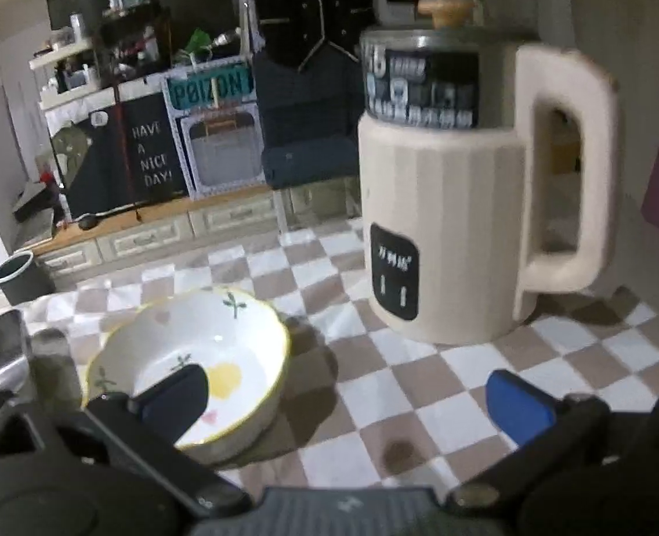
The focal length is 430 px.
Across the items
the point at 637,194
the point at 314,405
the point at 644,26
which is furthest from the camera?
the point at 637,194

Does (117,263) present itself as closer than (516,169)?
No

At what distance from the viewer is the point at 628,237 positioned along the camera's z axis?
166.5 cm

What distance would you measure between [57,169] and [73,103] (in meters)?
0.328

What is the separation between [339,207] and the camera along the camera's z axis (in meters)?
2.025

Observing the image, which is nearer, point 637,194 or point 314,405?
point 314,405

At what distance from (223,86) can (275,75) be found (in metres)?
0.223

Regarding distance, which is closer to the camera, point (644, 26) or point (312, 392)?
point (312, 392)

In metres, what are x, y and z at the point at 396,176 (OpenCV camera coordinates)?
(0.044, -0.060, 0.278)

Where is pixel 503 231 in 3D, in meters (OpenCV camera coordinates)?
(0.114, -0.024, 0.268)

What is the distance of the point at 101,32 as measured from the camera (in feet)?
4.912

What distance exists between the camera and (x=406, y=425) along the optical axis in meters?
0.260

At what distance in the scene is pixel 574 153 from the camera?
2.257m

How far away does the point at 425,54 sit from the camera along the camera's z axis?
223 mm

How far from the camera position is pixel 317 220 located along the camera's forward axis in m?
2.033

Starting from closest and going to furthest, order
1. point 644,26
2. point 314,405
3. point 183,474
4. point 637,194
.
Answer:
point 183,474 → point 314,405 → point 644,26 → point 637,194

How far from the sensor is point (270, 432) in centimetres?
26.8

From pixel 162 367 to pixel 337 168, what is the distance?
134.3 centimetres

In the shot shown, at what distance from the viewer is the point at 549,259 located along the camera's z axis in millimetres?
276

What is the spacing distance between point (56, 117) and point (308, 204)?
125.1 cm

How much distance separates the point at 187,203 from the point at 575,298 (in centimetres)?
180.6

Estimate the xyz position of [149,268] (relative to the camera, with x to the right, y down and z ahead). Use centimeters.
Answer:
(-20.1, 0.0, 45.2)

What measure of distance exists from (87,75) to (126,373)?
180.7cm
